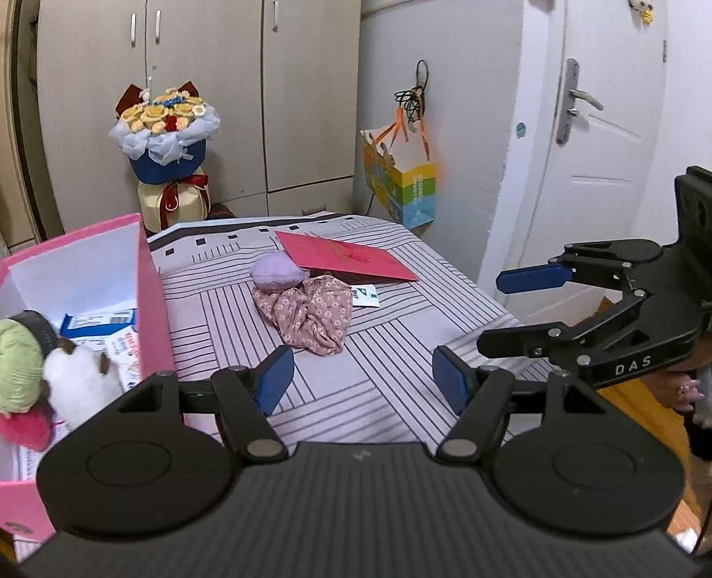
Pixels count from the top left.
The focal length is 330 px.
### Looking at this photo, what's the depth of the flower bouquet at [167, 129]?
around 57 centimetres

### distance from camera to the pink floral cloth at [307, 314]?
around 32 centimetres

### Is the small lilac plush at [278, 271] out past 22 centimetres from the camera? True or false?
true

### The small white packet at [367, 298] from the striped cover at [401, 338], distance?
around 7 centimetres

### Which sits closer to the camera, the striped cover at [401, 338] or the spot at [145, 120], in this frame?
the striped cover at [401, 338]

### Distance from camera: which is greater, the small white packet at [367, 298] or the spot at [629, 195]?
the spot at [629, 195]

### What is the depth value of the spot at [372, 98]?
around 103 centimetres

### distance from camera to the red card at [347, 262]?
around 39 centimetres

